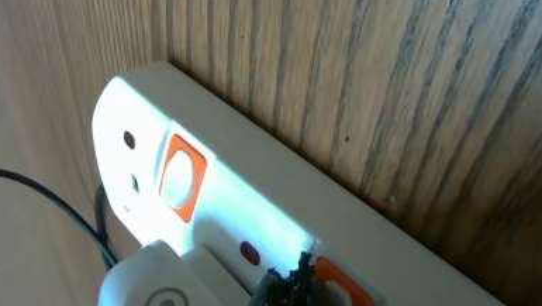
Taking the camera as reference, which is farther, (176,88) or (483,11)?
(176,88)

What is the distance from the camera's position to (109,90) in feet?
0.481

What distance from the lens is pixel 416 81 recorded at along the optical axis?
0.284 feet

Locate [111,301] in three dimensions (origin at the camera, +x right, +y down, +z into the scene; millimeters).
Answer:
(-35, 32, 105)

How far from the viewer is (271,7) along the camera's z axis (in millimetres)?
108

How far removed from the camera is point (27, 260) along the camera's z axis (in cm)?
52.7

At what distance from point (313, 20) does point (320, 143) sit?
0.031 m

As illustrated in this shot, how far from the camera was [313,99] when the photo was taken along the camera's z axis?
0.110 metres

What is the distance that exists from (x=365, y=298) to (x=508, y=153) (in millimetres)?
41

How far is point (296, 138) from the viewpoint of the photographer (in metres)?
0.122

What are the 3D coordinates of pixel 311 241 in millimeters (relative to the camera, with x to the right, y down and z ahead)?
(9, 20, 102)

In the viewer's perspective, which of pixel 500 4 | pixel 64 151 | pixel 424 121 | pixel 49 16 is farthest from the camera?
pixel 64 151

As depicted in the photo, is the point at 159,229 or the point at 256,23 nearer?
the point at 256,23

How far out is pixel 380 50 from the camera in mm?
90

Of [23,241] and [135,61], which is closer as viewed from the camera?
[135,61]

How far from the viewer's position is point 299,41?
4.17 inches

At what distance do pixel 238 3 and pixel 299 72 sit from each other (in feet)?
0.081

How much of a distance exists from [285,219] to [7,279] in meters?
0.522

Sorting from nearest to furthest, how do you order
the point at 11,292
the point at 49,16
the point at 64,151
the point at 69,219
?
the point at 49,16 < the point at 64,151 < the point at 69,219 < the point at 11,292

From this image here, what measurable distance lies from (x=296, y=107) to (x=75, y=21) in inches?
5.27

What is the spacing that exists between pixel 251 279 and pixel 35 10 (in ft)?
0.636

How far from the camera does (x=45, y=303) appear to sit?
586mm

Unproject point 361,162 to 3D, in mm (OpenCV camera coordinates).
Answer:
(22, 2, 107)
